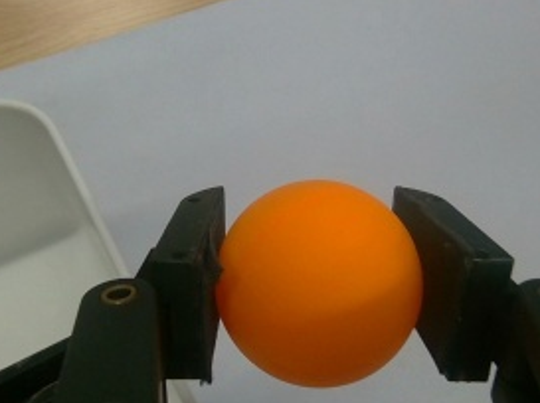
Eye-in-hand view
- breadth of the orange ball seen at (319, 291): 4 cm.
- the orange ball seen at (319, 291) range from camera: 8 cm.
